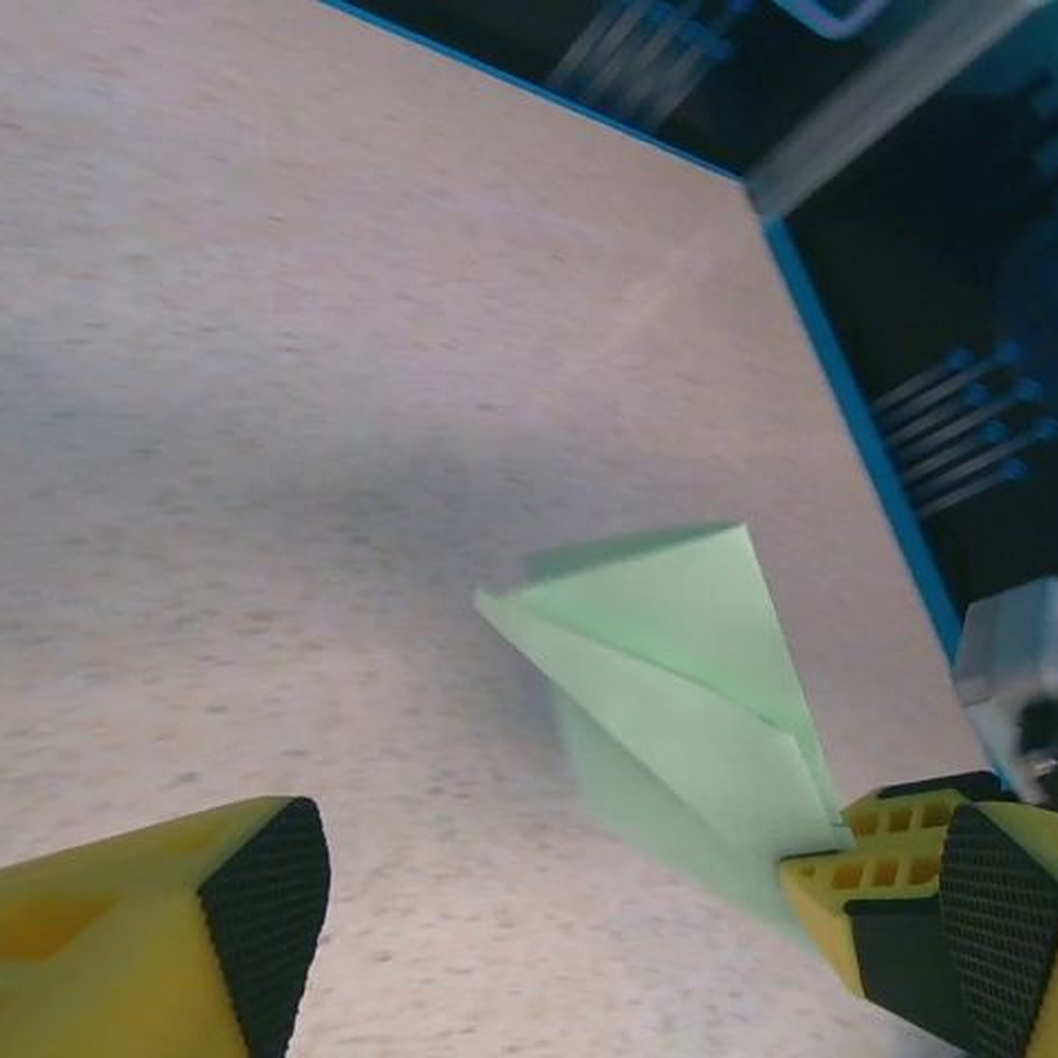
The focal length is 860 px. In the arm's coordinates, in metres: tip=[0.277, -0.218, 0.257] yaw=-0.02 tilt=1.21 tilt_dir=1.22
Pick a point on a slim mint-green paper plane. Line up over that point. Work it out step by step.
Slim mint-green paper plane: at (653, 633)
Where the gripper would land: (75, 1007)
Error right in the picture: about 0.085 m
Error up in the picture: about 0.092 m
Picture right, in the arm's axes = (cos(yaw), sin(yaw)) = (cos(-0.02), sin(-0.02)) = (1.000, -0.020)
Picture up, in the arm's axes = (-sin(yaw), cos(yaw)) = (0.020, 1.000)
Move = error right * picture right + error up * picture up = 0.085 * (1.000, -0.020) + 0.092 * (0.020, 1.000) = (0.087, 0.090) m
New position = tip + move = (0.277, -0.218) + (0.087, 0.090) = (0.364, -0.128) m
Distance to move = sqrt(0.087^2 + 0.090^2) = 0.125 m
Lined up to begin with (within 0.02 m)? 0.125 >= 0.02, so no
